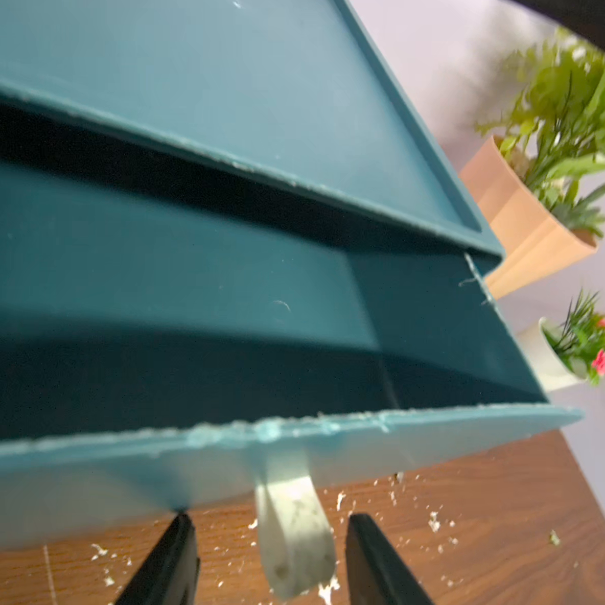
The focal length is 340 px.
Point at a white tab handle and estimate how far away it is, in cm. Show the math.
Location: (290, 538)
Edges: (259, 545), (331, 529)
Apparent size = √((331 - 259)² + (545 - 529)²) = 74 px
True size ≈ 1.9 cm
Depth = focal length · true size / apparent size = 340 · 1.9 / 74 = 8.7 cm
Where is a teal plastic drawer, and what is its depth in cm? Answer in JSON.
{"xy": [96, 320], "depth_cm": 12.2}
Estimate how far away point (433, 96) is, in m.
0.484
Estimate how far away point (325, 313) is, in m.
0.167
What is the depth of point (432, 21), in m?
0.414
